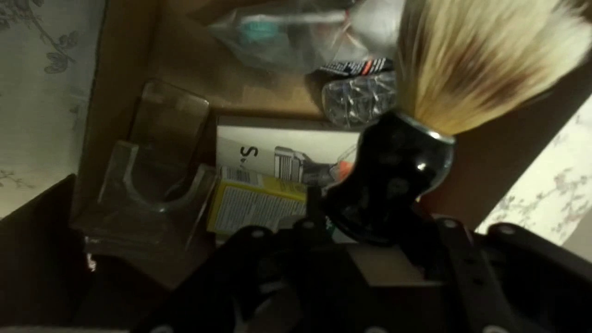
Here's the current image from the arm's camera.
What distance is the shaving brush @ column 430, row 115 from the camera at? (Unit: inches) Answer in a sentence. Along the camera's viewing axis, the shaving brush @ column 430, row 115 is 4.9 inches out.
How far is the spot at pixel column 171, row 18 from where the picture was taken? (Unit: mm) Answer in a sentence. Measured from the camera, the spot at pixel column 171, row 18 is 235 millimetres away.
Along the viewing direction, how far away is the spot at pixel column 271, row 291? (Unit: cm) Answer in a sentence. The camera is separated from the spot at pixel column 271, row 291 by 12.0 centimetres.
